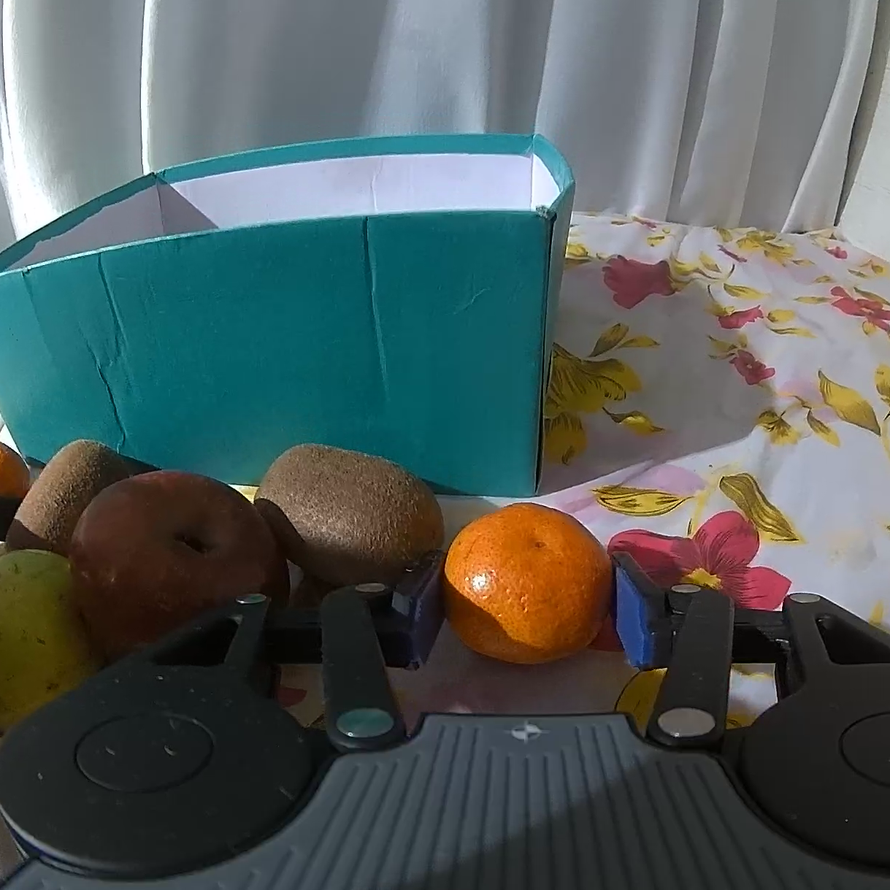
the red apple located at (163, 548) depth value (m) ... 0.111
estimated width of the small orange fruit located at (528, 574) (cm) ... 3.8
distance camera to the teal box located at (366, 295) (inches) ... 5.9
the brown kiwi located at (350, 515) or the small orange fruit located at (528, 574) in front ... small orange fruit
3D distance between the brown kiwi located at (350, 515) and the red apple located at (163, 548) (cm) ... 5.5
